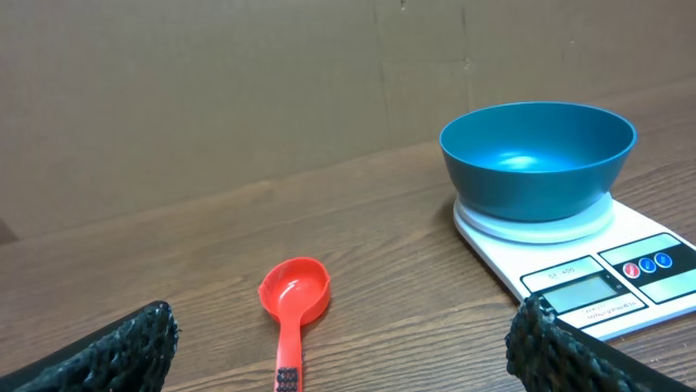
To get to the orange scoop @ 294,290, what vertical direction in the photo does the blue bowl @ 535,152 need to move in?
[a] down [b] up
a
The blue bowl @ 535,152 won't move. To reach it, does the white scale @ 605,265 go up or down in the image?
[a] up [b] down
a
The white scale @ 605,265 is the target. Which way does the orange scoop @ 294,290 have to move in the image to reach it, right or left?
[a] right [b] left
a
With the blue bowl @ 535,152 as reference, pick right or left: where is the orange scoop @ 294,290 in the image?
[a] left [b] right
a
